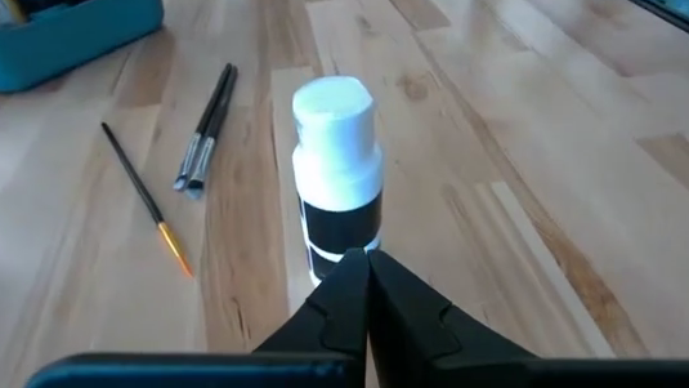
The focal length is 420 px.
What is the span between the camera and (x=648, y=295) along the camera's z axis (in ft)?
0.64

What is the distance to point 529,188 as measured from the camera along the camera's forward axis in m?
0.24

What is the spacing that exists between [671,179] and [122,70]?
1.372 ft

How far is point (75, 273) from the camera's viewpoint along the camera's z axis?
211 mm

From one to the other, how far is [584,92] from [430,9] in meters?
0.18

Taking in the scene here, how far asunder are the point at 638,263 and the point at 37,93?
1.448 ft

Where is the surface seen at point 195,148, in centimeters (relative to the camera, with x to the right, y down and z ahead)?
(-10.0, -3.0, 27.6)

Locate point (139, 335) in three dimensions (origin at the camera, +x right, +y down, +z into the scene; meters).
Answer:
(-0.094, 0.065, 0.185)

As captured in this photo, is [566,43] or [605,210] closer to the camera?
[605,210]

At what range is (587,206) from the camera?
0.23 m

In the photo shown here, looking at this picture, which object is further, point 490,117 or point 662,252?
point 490,117

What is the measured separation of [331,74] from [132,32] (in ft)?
0.69

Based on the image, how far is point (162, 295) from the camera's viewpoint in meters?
0.20

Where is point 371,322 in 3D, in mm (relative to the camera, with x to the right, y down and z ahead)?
(6, 28, 89)

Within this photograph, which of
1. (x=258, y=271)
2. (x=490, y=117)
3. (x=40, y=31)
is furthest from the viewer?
(x=40, y=31)

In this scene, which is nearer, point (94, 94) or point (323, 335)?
point (323, 335)

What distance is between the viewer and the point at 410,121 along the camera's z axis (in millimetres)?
296

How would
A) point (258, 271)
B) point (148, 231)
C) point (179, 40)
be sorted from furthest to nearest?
1. point (179, 40)
2. point (148, 231)
3. point (258, 271)

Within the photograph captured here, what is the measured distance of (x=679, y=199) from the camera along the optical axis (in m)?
0.23

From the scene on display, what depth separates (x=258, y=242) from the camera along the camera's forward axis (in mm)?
222

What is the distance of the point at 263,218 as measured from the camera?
23.5 cm

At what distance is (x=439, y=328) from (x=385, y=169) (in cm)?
19.8

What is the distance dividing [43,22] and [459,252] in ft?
1.20
